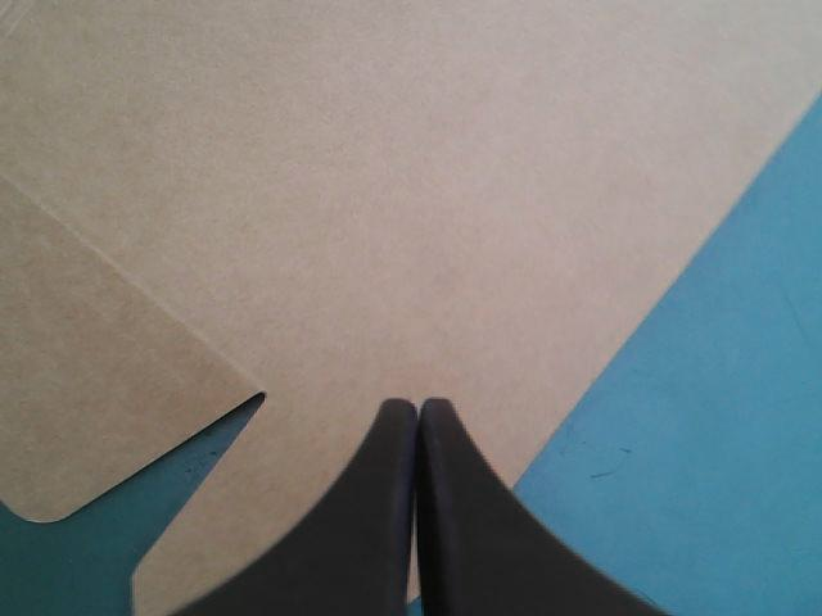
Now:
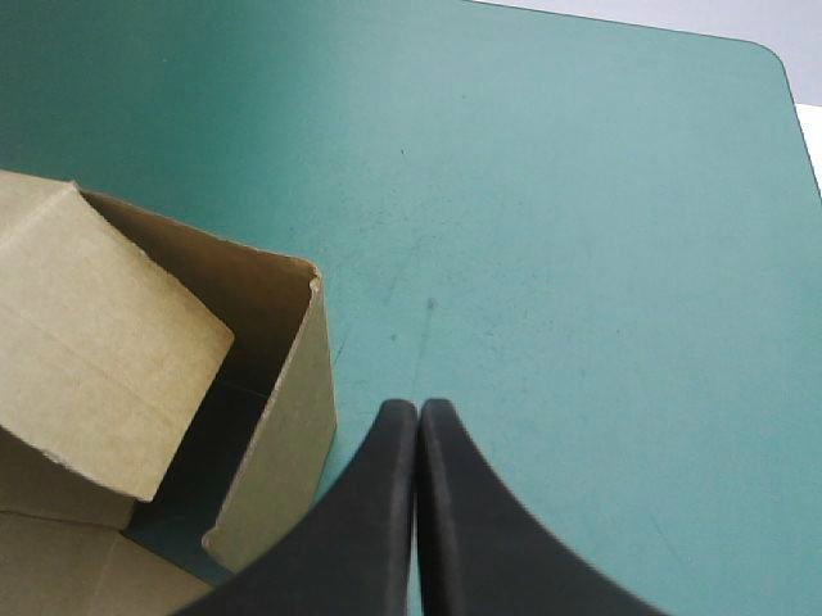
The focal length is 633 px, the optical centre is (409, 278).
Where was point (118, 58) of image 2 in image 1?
out of view
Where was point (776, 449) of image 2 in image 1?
out of view
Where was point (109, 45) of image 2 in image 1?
out of view
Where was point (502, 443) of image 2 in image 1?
[606, 185]
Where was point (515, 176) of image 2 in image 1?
out of view
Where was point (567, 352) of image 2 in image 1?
[710, 79]
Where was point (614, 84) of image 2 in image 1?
out of view
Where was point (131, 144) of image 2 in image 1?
out of view
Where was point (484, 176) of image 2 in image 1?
out of view
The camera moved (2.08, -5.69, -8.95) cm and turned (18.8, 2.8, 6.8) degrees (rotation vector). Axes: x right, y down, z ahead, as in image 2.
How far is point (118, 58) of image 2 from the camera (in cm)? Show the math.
In image 1: out of view, so can't triangulate
Depth: about 55.2 cm
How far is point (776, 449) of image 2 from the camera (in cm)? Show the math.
In image 1: out of view, so can't triangulate
Depth: about 40.9 cm
